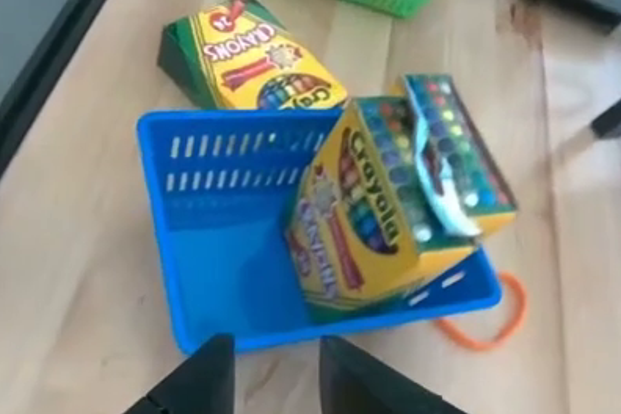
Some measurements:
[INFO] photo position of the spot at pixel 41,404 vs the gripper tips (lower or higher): lower
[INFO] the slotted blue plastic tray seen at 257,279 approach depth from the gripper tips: 6.1 inches
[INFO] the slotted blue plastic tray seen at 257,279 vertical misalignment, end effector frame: 1.8 inches down
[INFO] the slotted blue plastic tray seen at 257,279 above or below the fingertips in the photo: above
